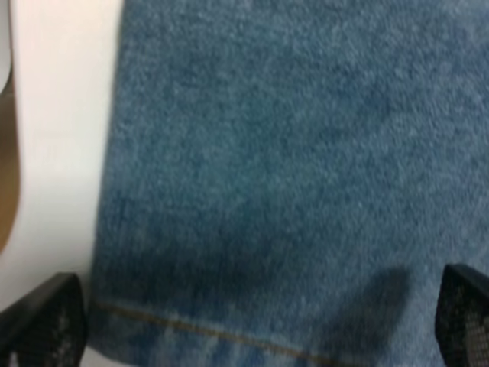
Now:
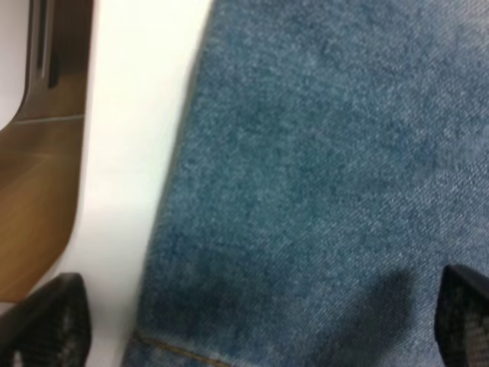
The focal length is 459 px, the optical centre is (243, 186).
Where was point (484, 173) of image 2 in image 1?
[446, 114]
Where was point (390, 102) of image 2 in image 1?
[335, 43]
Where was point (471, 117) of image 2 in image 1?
[424, 54]
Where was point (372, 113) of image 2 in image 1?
[315, 57]
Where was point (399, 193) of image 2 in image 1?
[353, 141]
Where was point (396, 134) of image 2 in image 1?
[343, 78]
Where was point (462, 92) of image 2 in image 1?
[414, 27]
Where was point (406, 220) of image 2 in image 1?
[363, 169]
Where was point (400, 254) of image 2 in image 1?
[361, 205]
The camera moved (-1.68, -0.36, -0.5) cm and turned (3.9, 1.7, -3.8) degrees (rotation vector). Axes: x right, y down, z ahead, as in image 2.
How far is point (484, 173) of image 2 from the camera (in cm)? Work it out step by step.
Match in image 1: (446, 114)
Lens distortion: small
With the camera's turn undone = (446, 114) rotated by (-3.9, -1.7, 3.8) degrees = (432, 159)
Parallax in x = 432 - 484 = -52 px
Pixels from centre = 432 - 243 = 189 px
Depth = (focal length * move right - pixels from centre * move ahead) / parallax = (459 * (-1.68) - 189 * (-0.5)) / (-52) = (-771.12 - (-94.5)) / (-52) = -676.62 / (-52) = 13.0 cm
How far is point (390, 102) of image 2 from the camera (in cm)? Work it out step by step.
Match in image 1: (335, 43)
Lens distortion: small
With the camera's turn undone = (335, 43) rotated by (-3.9, -1.7, 3.8) degrees = (327, 83)
Parallax in x = 327 - 390 = -63 px
Pixels from centre = 327 - 243 = 84 px
Depth = (focal length * move right - pixels from centre * move ahead) / parallax = (459 * (-1.68) - 84 * (-0.5)) / (-63) = (-771.12 - (-42)) / (-63) = -729.12 / (-63) = 11.6 cm
